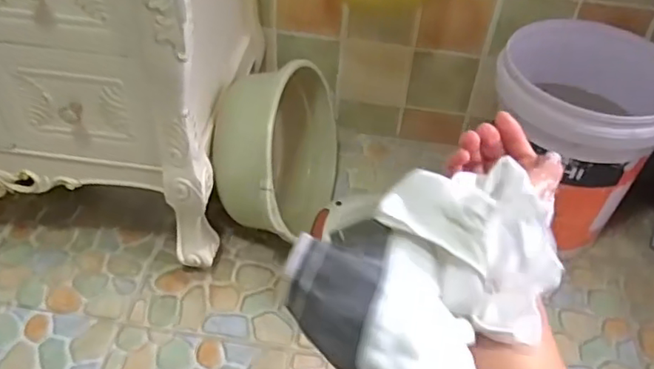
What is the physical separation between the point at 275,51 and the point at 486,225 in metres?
1.05

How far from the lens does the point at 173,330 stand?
995 mm

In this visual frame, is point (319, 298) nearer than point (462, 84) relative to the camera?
Yes

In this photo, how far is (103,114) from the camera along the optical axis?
0.87m

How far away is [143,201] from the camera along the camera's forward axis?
1186 mm

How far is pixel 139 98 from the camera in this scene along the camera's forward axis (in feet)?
2.72

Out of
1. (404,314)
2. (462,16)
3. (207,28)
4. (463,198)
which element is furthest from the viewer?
(462,16)

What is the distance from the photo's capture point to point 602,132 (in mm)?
917

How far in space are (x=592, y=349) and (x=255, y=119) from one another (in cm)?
70.7

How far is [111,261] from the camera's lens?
108.2cm

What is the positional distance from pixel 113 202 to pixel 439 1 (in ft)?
2.54

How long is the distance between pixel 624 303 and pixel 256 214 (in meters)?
0.71

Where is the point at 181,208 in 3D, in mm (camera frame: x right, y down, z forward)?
(-237, 39, 941)

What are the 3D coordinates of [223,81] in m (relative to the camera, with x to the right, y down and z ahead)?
(-0.191, -0.190, 1.070)

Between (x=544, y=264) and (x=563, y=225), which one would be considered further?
(x=563, y=225)

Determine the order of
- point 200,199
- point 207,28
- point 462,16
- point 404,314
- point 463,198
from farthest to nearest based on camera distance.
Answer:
1. point 462,16
2. point 207,28
3. point 200,199
4. point 463,198
5. point 404,314

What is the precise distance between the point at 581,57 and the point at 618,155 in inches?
9.13

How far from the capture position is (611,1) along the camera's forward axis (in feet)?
3.61

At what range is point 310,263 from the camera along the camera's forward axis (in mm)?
269

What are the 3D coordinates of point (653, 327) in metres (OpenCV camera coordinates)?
(0.592, 0.258, 1.047)

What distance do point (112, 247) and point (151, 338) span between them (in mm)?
220

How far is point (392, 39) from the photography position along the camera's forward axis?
1.23 m

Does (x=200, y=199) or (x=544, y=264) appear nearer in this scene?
(x=544, y=264)
